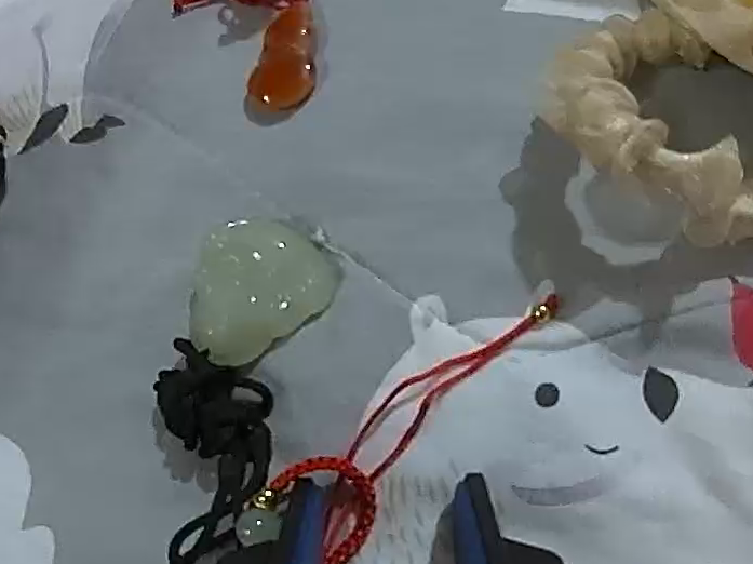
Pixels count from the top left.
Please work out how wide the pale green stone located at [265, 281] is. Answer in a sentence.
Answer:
Side to side, the width of the pale green stone located at [265, 281] is about 3.3 centimetres.
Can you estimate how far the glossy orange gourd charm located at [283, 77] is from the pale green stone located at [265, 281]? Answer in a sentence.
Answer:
The pale green stone located at [265, 281] and the glossy orange gourd charm located at [283, 77] sit about 5.3 centimetres from each other.
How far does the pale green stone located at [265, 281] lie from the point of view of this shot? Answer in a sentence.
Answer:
The camera is separated from the pale green stone located at [265, 281] by 14.3 centimetres.
